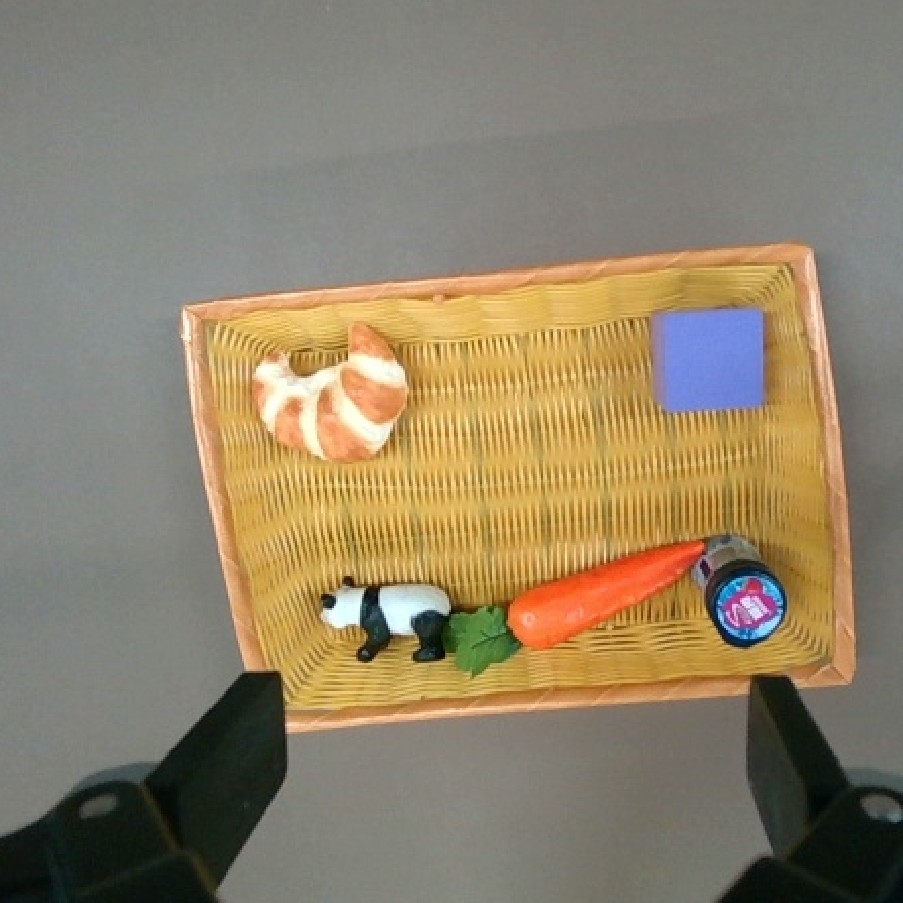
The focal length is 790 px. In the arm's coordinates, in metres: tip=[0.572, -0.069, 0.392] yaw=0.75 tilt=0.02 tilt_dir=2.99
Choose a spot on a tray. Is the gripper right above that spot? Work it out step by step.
Tray: pixel (533, 464)
Going straight down, the gripper lands at: (558, 471)
Error right in the picture ≈ -0.017 m
Error up in the picture ≈ 0.005 m
Picture right, in the arm's axes = (cos(yaw), sin(yaw)) = (cos(0.75), sin(0.75)) = (0.732, 0.682)
Picture up, in the arm's axes = (-sin(yaw), cos(yaw)) = (-0.682, 0.732)
Move = error right * picture right + error up * picture up = -0.017 * (0.732, 0.682) + 0.005 * (-0.682, 0.732) = (-0.016, -0.008) m
Target = tip + move = (0.572, -0.069) + (-0.016, -0.008) = (0.556, -0.077) m
Length of the move = sqrt((-0.016)^2 + (-0.008)^2) = 0.018 m
Lined up (within 0.02 m)? 0.018 < 0.02, so yes
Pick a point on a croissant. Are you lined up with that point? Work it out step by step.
Croissant: pixel (336, 413)
Going straight down, the gripper lands at: (558, 471)
Error right in the picture ≈ -0.140 m
Error up in the picture ≈ 0.046 m
Picture right, in the arm's axes = (cos(yaw), sin(yaw)) = (cos(0.75), sin(0.75)) = (0.732, 0.682)
Picture up, in the arm's axes = (-sin(yaw), cos(yaw)) = (-0.682, 0.732)
Move = error right * picture right + error up * picture up = -0.140 * (0.732, 0.682) + 0.046 * (-0.682, 0.732) = (-0.134, -0.062) m
Target = tip + move = (0.572, -0.069) + (-0.134, -0.062) = (0.438, -0.131) m
Length of the move = sqrt((-0.134)^2 + (-0.062)^2) = 0.148 m
Lined up (within 0.02 m)? 0.148 >= 0.02, so no
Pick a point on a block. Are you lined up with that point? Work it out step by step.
Block: pixel (706, 348)
Going straight down, the gripper lands at: (558, 471)
Error right in the picture ≈ 0.093 m
Error up in the picture ≈ 0.083 m
Picture right, in the arm's axes = (cos(yaw), sin(yaw)) = (cos(0.75), sin(0.75)) = (0.732, 0.682)
Picture up, in the arm's axes = (-sin(yaw), cos(yaw)) = (-0.682, 0.732)
Move = error right * picture right + error up * picture up = 0.093 * (0.732, 0.682) + 0.083 * (-0.682, 0.732) = (0.011, 0.124) m
Target = tip + move = (0.572, -0.069) + (0.011, 0.124) = (0.583, 0.055) m
Length of the move = sqrt(0.011^2 + 0.124^2) = 0.124 m
Lined up (within 0.02 m)? 0.124 >= 0.02, so no
